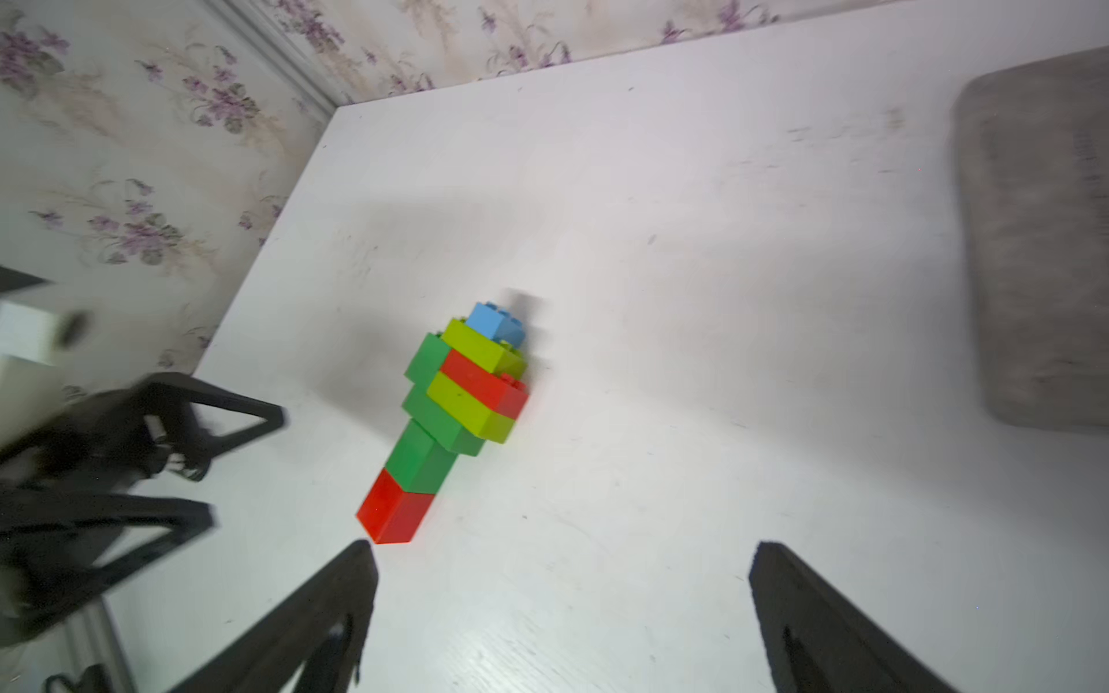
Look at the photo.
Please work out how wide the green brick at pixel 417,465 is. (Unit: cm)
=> ~4.4 cm.
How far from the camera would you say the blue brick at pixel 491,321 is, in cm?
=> ~29.2 cm.
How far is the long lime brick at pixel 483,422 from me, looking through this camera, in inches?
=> ~10.5 in.
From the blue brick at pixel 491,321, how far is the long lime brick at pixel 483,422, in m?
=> ~0.071 m.
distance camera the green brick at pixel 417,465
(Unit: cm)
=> ~28.2 cm.
